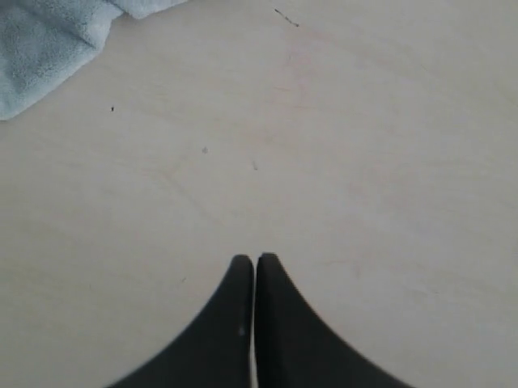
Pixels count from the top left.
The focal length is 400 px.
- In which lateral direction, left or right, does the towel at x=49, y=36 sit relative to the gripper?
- left
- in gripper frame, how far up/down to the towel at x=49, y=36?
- 65 mm up
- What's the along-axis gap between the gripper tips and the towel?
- 218 mm
